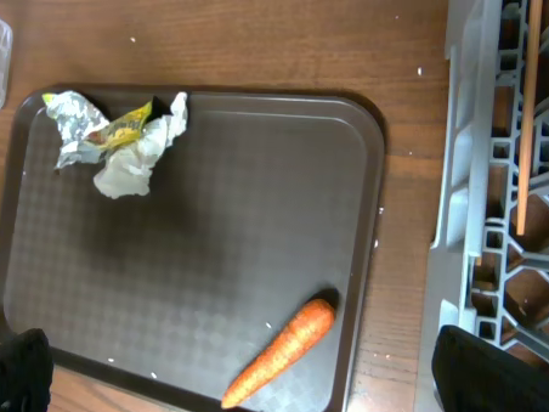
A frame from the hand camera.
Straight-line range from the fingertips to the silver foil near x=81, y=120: 38.7 cm.
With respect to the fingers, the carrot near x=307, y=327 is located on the right.
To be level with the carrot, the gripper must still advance 18.1 cm.
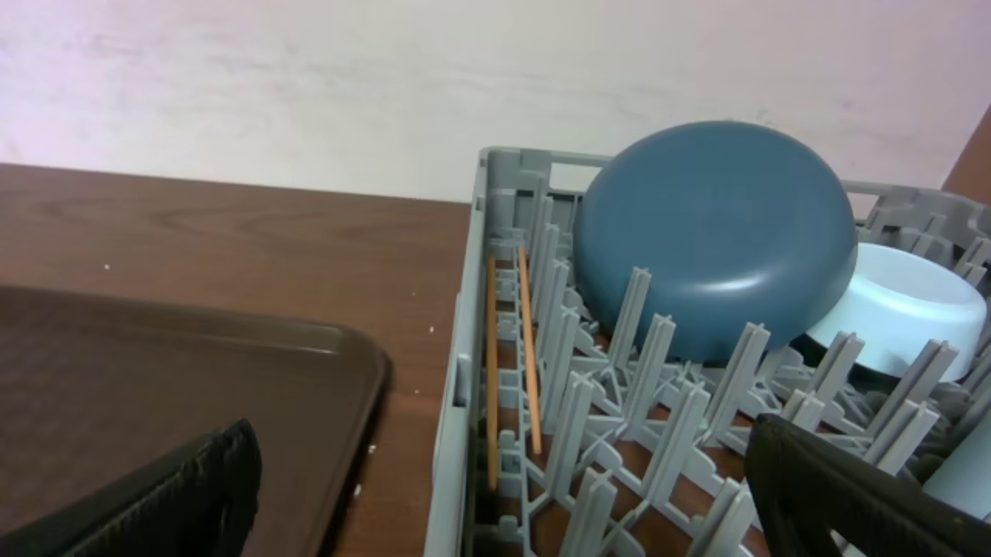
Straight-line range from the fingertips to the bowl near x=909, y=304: 34.1 cm.
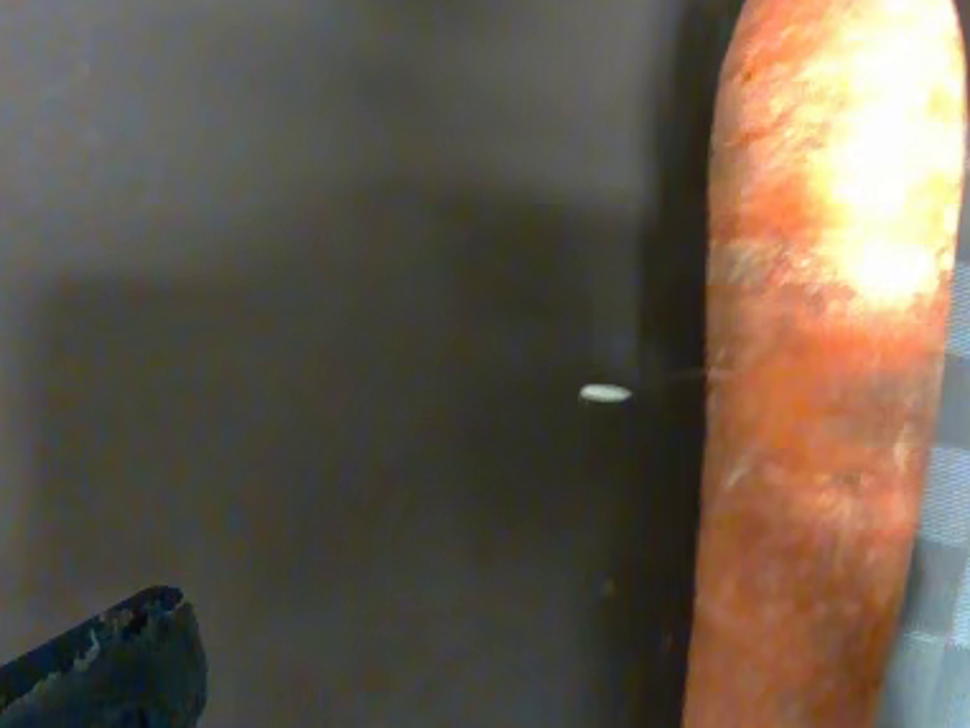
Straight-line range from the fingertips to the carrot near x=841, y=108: 6.4 cm.
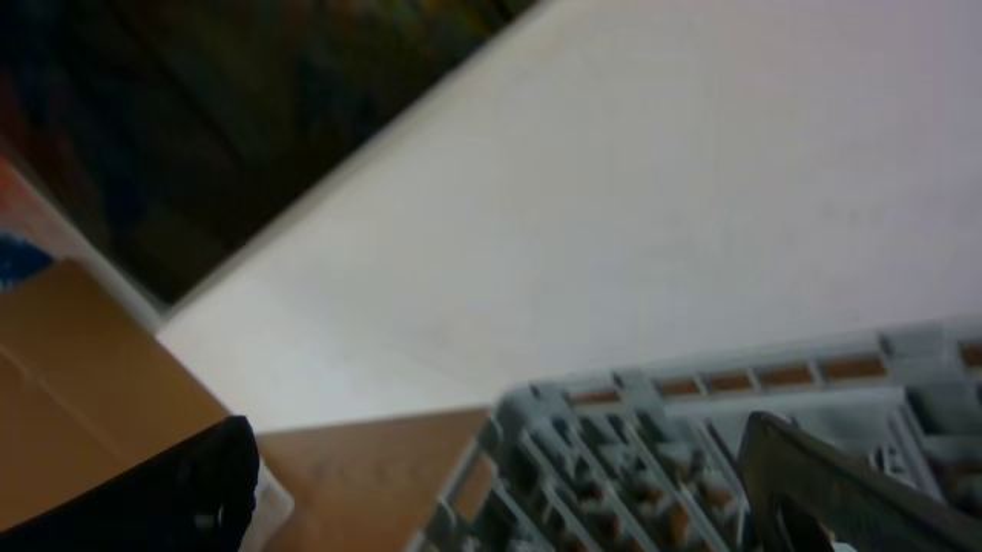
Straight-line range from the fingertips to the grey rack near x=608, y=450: 41.8 cm.
